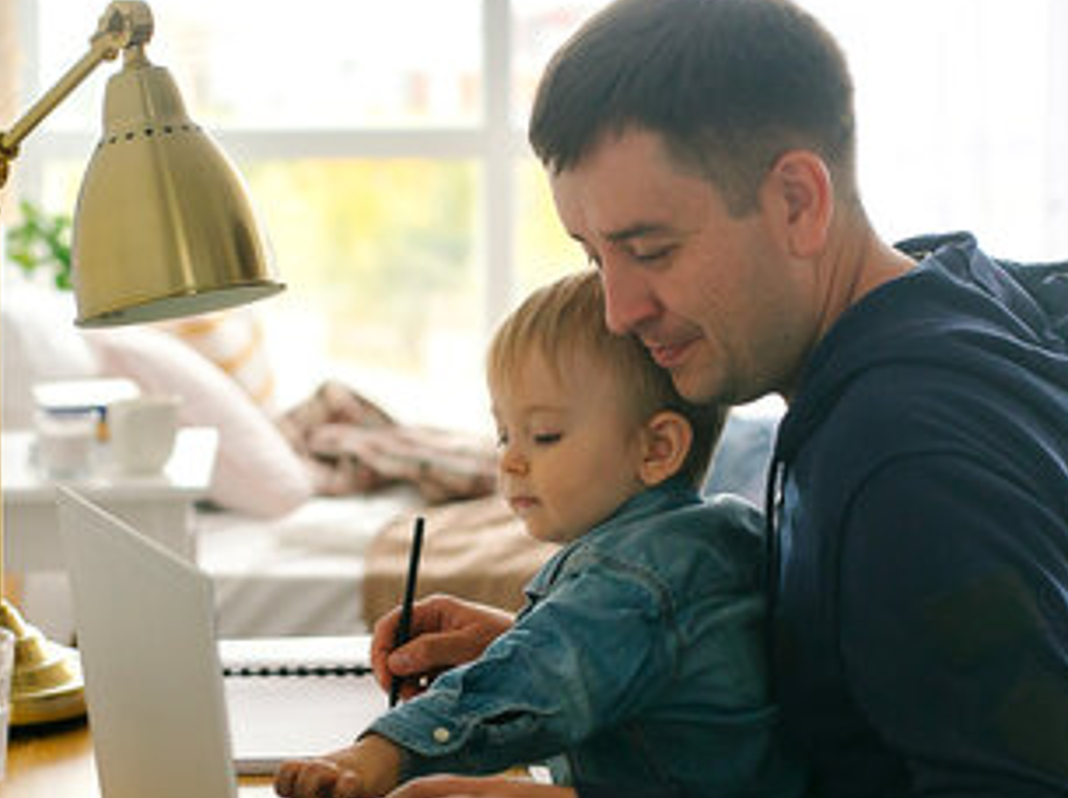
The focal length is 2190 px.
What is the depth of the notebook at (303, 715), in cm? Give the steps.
Endpoints: (225, 703), (388, 703)
Actual span ≈ 14.2 cm
Span in pixels = 388 - 225 = 163 px
Depth = focal length × actual span / span in pixels = 2190 × 14.2 / 163 = 190.8 cm
